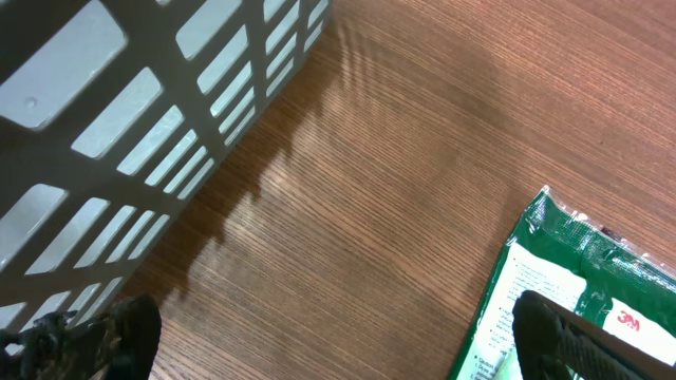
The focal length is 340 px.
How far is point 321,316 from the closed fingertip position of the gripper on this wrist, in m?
0.13

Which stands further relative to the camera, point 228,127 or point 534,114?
point 534,114

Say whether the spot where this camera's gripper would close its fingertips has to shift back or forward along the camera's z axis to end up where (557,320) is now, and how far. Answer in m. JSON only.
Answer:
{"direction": "back", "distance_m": 0.019}

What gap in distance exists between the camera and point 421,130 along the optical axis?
0.824 feet

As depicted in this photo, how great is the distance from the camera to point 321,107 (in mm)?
248

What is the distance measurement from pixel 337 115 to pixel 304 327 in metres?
0.14

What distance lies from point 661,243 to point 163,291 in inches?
13.72

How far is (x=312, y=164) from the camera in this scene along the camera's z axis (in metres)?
0.24

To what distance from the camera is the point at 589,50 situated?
28.1 cm

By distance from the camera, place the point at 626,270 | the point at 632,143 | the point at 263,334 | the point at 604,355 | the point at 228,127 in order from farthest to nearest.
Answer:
1. the point at 632,143
2. the point at 626,270
3. the point at 263,334
4. the point at 228,127
5. the point at 604,355

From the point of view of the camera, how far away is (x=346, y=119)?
24.8 centimetres

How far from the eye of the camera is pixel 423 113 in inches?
10.01

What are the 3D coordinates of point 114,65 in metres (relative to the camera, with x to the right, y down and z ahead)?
(-0.049, -0.027, 0.074)

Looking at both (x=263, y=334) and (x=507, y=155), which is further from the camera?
(x=507, y=155)

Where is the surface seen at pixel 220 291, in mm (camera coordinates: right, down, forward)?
(-74, 63, 214)

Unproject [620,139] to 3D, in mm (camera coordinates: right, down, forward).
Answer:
(220, -40, 265)

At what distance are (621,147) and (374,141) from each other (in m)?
0.20

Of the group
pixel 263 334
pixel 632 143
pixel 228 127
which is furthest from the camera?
pixel 632 143

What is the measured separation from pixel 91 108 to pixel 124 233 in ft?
0.25

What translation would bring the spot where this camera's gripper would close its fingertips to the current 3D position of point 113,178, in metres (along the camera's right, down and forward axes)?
(-0.065, -0.037, 0.004)

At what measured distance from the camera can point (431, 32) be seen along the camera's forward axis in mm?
271

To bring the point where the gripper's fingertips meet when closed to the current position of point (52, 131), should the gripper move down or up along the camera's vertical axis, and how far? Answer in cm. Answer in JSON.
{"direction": "up", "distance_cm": 4.6}

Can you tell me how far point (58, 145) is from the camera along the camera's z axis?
2.93 inches

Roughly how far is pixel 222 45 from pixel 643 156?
315 mm

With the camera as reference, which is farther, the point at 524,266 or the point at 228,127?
the point at 524,266

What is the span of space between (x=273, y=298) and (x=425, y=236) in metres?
0.11

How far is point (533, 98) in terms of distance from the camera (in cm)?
26.6
